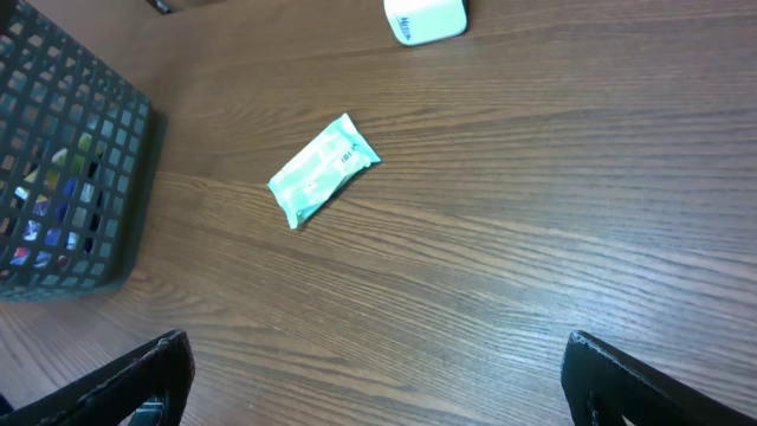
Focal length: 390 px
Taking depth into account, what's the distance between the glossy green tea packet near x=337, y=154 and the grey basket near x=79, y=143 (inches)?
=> 16.1 inches
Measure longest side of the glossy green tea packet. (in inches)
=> 4.9 inches
